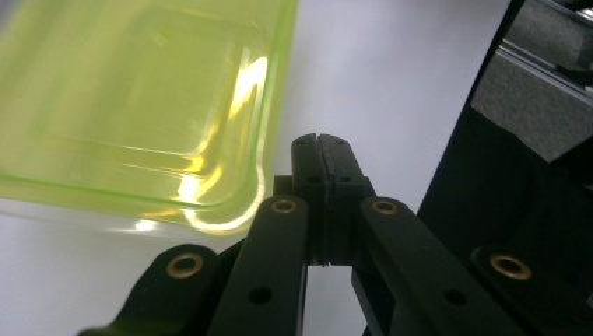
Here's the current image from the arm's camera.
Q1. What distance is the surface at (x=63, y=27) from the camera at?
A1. Roughly 0.18 meters

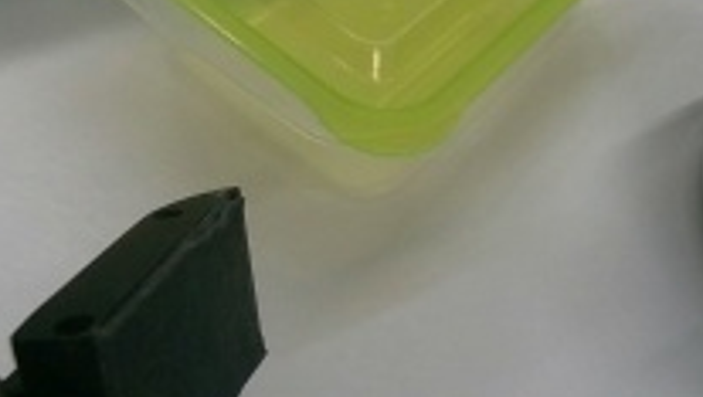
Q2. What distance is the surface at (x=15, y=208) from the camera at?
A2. Roughly 0.20 meters

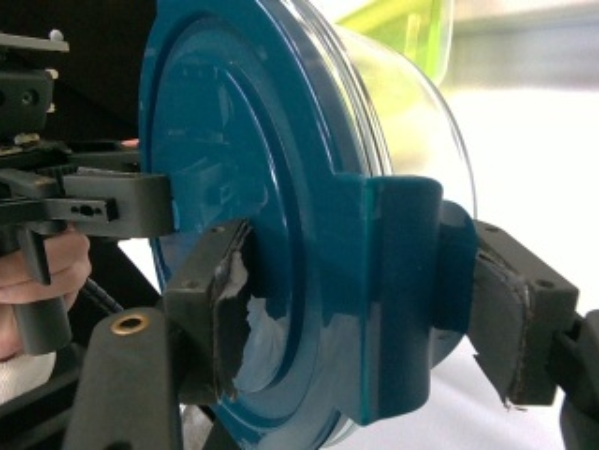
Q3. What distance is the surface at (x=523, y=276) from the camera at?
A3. Roughly 0.07 meters

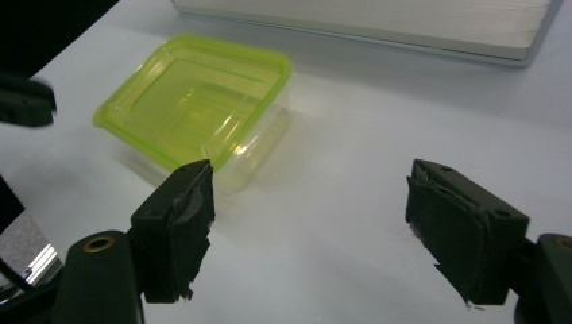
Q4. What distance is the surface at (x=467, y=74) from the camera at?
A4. Roughly 0.21 meters

